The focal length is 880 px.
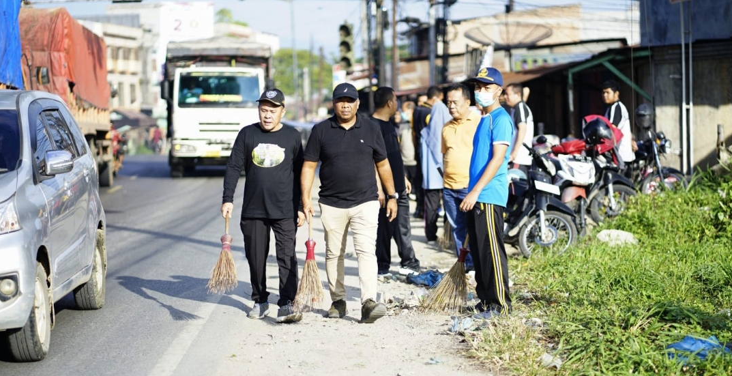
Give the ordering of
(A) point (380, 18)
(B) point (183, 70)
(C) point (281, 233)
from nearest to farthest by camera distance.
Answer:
(C) point (281, 233) < (B) point (183, 70) < (A) point (380, 18)

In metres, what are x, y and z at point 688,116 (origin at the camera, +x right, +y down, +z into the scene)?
(5.69, -1.26, 15.54)

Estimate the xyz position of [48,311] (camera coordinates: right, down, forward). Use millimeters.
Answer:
(-2071, 804, 5744)

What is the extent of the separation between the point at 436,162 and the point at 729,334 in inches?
199

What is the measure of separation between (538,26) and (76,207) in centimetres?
2290

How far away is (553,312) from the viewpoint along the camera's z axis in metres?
6.54

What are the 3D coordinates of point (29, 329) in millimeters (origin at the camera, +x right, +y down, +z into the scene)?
(-2105, 884, 5517)

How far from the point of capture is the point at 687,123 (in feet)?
51.7

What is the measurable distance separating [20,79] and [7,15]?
933 mm

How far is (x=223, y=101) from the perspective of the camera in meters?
22.2

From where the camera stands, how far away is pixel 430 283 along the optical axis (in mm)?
8319

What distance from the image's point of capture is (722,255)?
8.20 metres

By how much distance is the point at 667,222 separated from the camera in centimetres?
992

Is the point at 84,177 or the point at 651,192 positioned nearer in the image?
the point at 84,177

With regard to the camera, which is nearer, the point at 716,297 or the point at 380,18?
the point at 716,297

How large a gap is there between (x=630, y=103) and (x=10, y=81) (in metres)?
12.5

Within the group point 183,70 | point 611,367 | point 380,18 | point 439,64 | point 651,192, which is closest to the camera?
point 611,367

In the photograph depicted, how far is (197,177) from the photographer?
24.5 m

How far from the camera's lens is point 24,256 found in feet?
17.3

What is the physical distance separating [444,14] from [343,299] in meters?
22.7

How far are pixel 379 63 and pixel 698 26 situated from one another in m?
11.9

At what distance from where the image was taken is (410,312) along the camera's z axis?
23.4 feet

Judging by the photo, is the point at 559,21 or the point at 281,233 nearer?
the point at 281,233
